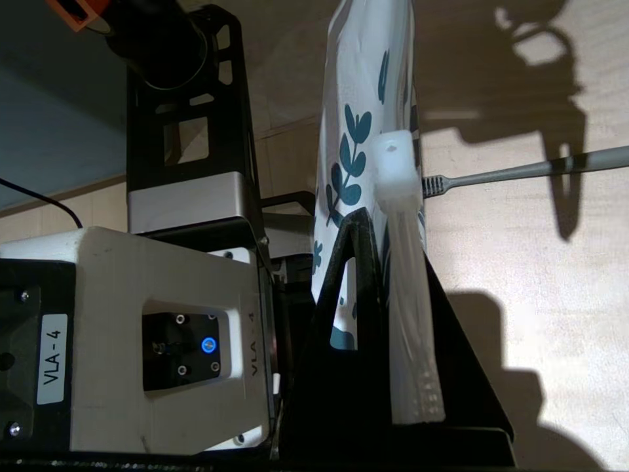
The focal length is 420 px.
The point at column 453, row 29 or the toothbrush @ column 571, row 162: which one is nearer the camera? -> the toothbrush @ column 571, row 162
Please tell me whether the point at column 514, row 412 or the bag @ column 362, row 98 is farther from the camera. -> the point at column 514, row 412
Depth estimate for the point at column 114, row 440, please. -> 22.3 centimeters
